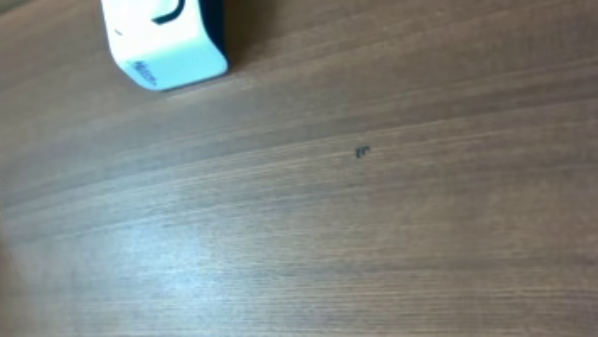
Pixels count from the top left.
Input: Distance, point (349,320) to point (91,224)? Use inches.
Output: 10.1
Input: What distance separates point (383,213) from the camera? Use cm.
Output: 38.6
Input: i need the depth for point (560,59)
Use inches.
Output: 14.6
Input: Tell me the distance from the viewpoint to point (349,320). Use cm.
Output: 37.6
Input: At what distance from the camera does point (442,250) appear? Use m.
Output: 0.366
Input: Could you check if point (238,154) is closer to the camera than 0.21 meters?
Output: No.
